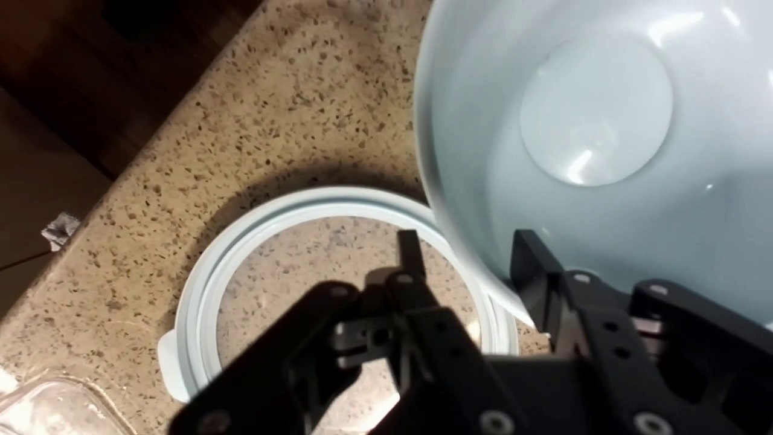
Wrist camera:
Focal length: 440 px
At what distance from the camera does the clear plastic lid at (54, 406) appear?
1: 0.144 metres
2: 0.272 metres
2
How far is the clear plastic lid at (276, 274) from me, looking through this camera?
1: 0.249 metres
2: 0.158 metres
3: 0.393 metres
1
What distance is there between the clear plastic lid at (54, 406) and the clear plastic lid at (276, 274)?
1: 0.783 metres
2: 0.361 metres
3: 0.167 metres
3
